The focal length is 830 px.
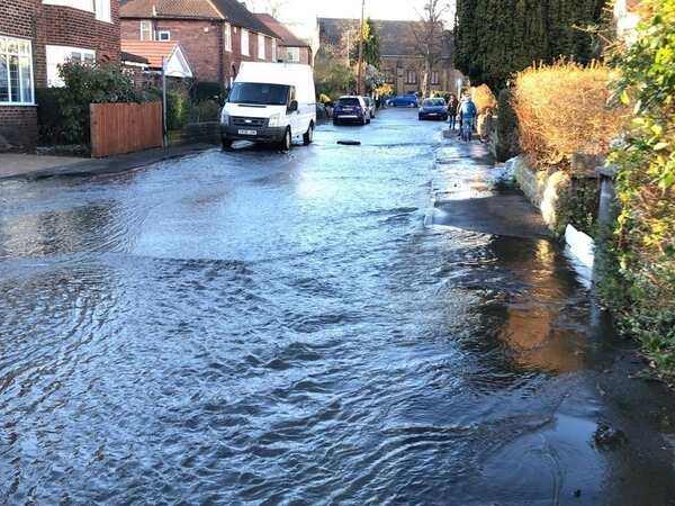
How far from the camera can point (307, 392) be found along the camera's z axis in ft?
17.5

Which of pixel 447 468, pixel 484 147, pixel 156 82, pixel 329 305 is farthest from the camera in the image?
pixel 156 82

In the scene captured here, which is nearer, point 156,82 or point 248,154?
point 248,154

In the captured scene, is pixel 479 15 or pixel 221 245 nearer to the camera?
pixel 221 245

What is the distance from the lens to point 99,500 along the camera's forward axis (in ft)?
12.8

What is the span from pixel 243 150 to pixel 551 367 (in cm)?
2268

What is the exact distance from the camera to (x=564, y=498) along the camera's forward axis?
3907 millimetres

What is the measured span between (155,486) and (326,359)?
7.09 feet

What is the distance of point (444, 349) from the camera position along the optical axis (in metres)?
6.27

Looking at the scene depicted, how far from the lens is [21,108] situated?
2478 centimetres

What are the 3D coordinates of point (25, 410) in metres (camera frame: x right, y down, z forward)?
(-1.86, 0.94, 5.00)

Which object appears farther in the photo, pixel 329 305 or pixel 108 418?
pixel 329 305

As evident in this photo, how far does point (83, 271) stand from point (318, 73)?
219ft

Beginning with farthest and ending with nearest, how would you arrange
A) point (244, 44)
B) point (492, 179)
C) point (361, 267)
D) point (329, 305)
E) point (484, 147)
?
point (244, 44), point (484, 147), point (492, 179), point (361, 267), point (329, 305)

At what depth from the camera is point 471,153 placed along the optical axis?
2496 centimetres

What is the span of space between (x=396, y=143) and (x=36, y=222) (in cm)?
2211

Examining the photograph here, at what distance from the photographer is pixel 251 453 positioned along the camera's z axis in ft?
14.6

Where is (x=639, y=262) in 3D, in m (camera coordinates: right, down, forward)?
(2.14, 0.07, 5.83)

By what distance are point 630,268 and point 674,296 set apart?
2.66 ft

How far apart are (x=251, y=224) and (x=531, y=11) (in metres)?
11.5

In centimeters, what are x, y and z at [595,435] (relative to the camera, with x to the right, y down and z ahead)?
(145, 103, 462)

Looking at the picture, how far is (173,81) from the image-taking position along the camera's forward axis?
4084cm

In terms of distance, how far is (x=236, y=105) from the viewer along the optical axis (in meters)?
27.2
